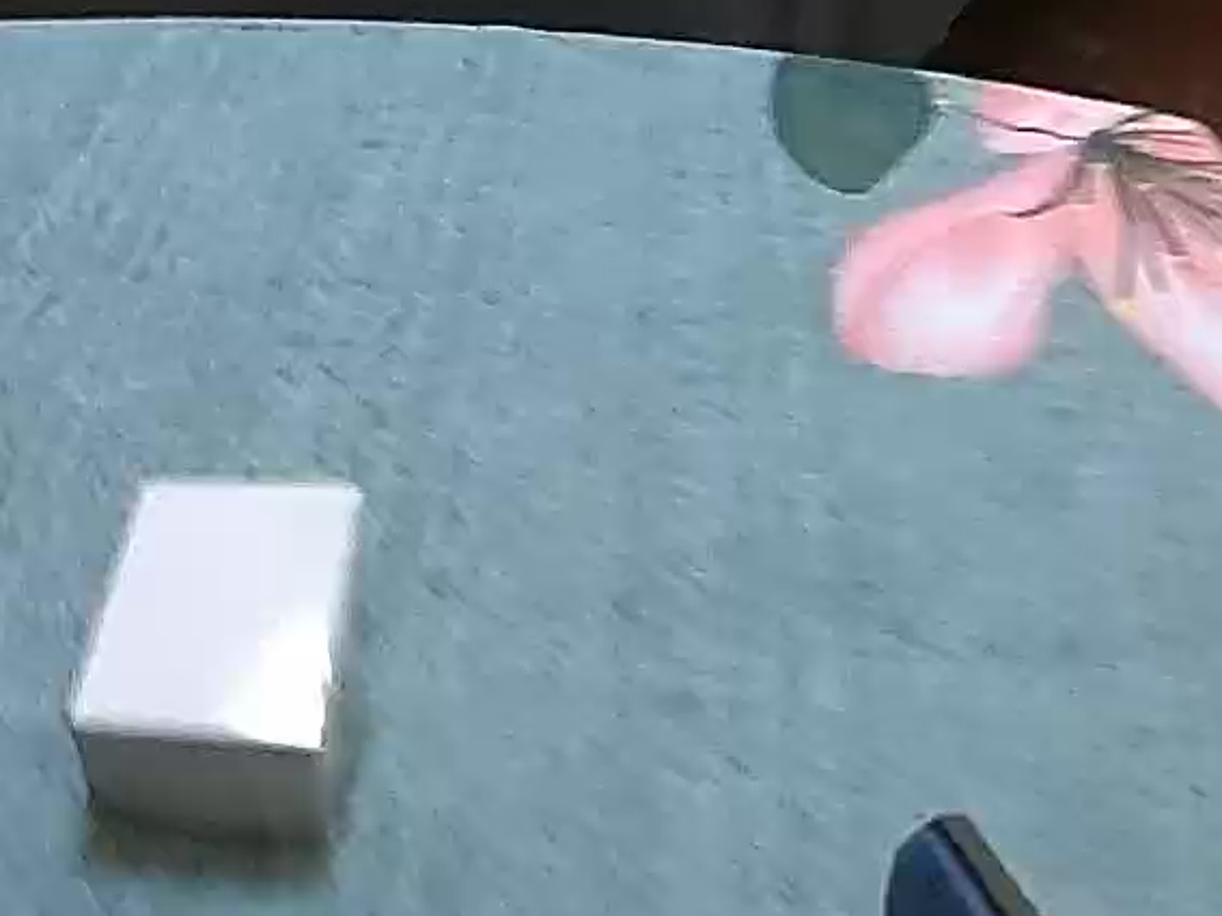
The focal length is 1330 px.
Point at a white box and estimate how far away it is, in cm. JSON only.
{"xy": [220, 630], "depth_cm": 18.7}
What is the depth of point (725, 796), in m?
0.187
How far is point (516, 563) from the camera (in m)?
0.222
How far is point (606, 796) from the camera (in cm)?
18.8
